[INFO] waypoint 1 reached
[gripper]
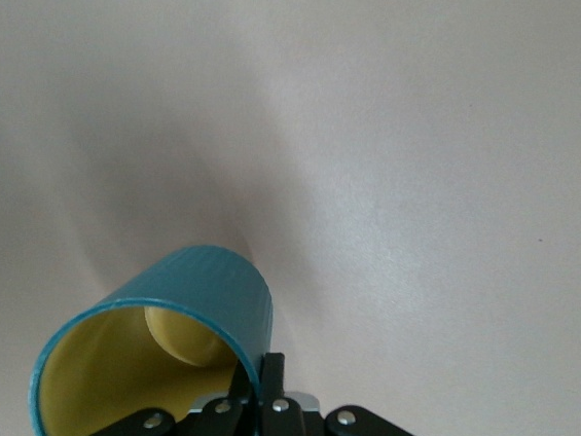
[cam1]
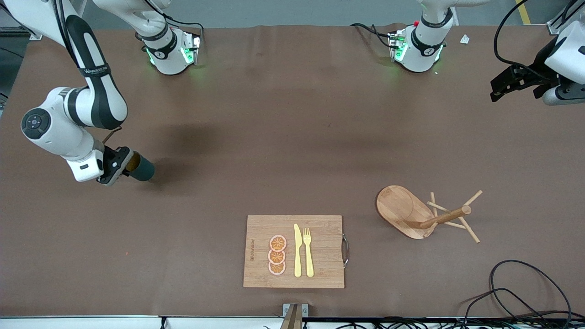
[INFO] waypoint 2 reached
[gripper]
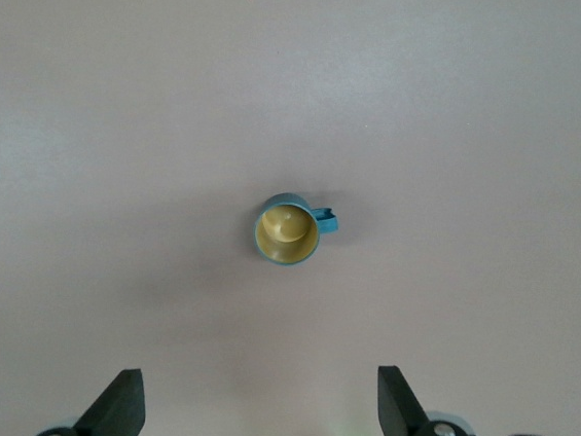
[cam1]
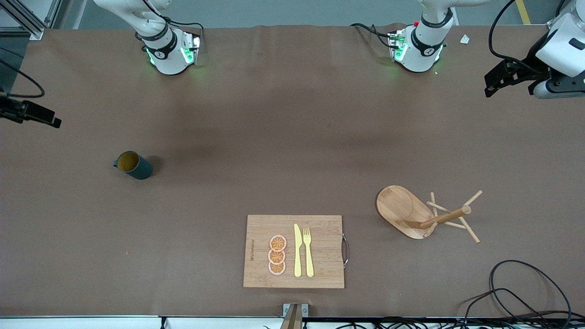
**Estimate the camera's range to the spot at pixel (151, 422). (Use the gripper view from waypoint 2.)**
Looks like 0.664 m.

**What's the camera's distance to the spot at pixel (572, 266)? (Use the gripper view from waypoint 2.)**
I'd estimate 0.594 m.

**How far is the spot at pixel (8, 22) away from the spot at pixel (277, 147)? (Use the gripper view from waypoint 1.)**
It comes to 0.179 m.

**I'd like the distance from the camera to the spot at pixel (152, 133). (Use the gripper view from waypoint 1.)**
Looks like 0.247 m.

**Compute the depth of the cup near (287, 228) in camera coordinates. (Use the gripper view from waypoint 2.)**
0.581 m.

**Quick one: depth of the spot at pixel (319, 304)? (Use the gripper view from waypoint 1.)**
It's about 0.256 m away.

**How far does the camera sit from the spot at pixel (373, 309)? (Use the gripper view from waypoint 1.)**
I'd estimate 0.256 m.

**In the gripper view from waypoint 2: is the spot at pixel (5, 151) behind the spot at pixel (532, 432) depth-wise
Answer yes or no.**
No.

